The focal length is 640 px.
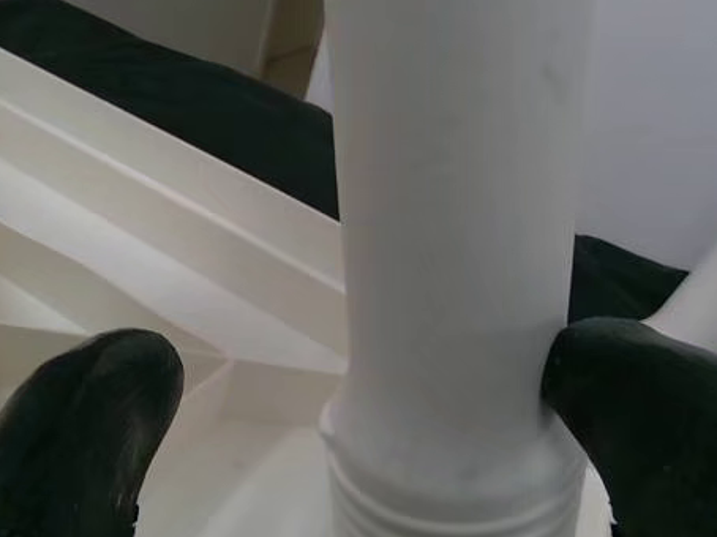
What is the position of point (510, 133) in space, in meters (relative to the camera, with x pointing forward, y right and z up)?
(0.080, 0.019, 0.017)

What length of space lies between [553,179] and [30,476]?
0.071 m

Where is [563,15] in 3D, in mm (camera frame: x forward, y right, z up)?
(77, 24, 30)

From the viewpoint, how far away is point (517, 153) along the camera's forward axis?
0.268ft

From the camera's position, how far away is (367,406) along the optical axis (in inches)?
3.89

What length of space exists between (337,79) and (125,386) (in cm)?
4.8

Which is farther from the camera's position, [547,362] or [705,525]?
[547,362]

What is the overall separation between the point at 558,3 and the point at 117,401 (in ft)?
0.230

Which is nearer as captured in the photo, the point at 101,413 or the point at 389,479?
the point at 101,413

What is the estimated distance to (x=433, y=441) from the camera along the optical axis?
0.094m

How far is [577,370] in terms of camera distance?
8.9 cm

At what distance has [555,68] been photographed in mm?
79

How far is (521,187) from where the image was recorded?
84mm

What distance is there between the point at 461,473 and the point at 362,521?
19mm

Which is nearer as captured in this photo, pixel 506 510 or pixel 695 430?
pixel 695 430

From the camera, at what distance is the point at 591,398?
3.35 inches

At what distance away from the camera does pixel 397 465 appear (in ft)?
0.315

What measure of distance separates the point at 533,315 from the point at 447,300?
1.3 centimetres

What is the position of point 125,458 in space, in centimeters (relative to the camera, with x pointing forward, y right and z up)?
(7.4, -2.8, -2.3)

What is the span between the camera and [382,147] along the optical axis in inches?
3.24
